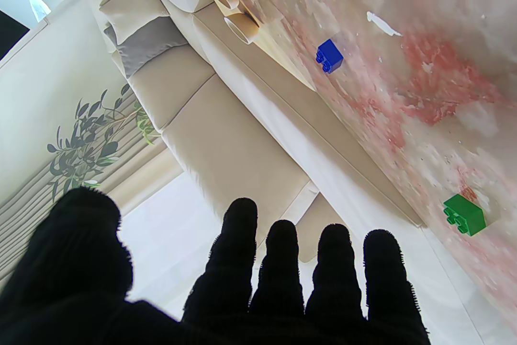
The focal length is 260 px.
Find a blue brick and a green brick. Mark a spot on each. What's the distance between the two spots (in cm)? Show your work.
Blue brick: pixel (330, 56), depth ~ 34.4 cm
Green brick: pixel (464, 213), depth ~ 27.9 cm
Difference across the image ~ 23.5 cm
Depth difference = 34.4 - 27.9 = 6.5 cm
Total distance = sqrt(difference across the image**2 + depth difference**2) = sqrt(23.5**2 + 6.5**2) = 24.4 cm
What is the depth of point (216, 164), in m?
0.614
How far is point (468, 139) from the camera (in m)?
0.218
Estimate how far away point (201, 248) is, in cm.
58.1
